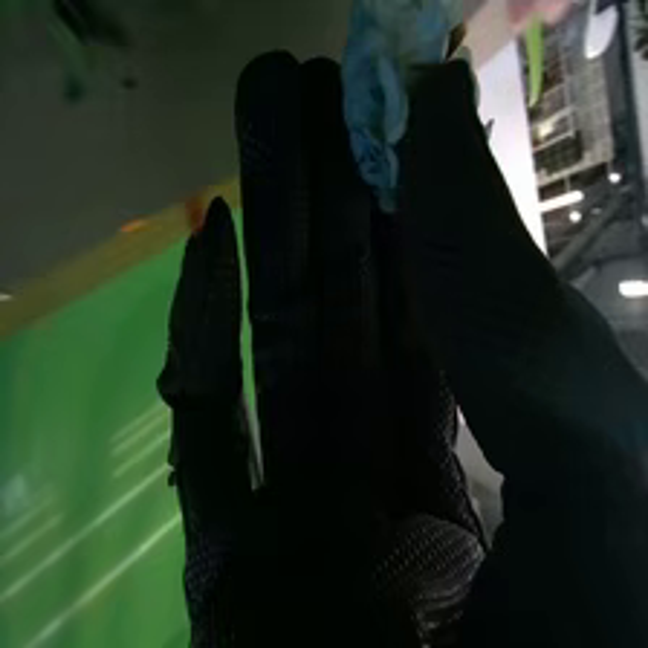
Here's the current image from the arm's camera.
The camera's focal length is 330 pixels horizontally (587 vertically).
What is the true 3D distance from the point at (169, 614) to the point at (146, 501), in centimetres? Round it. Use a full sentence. In the real scene, the point at (169, 614) and the point at (146, 501) are separated by 23 cm, point to point.
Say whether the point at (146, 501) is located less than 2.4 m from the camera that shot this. yes
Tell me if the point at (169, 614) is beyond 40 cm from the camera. yes
